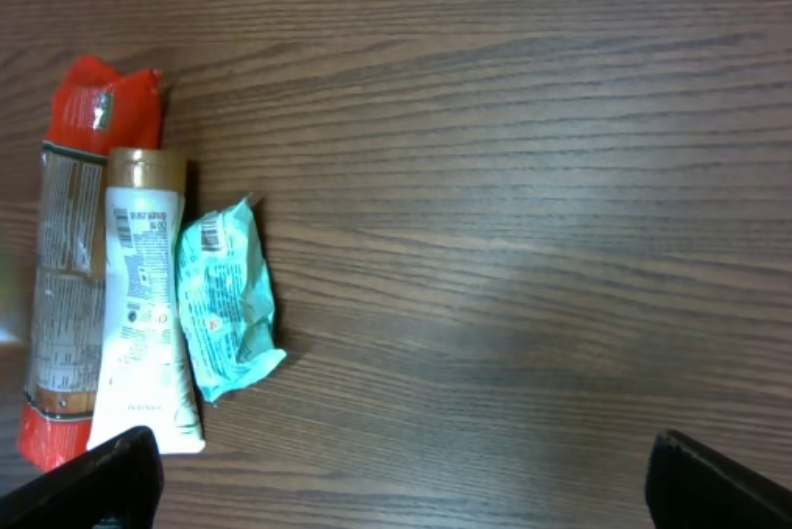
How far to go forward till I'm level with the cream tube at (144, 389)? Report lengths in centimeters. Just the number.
20.3
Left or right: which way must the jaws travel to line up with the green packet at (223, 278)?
left
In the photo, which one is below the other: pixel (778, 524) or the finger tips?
pixel (778, 524)
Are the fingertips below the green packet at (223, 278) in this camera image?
yes
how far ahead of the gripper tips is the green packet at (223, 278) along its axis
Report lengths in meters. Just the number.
0.220
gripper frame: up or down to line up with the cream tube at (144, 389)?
down
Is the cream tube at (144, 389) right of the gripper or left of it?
left
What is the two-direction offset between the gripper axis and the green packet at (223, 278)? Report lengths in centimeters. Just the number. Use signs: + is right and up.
(-11.5, -6.8)
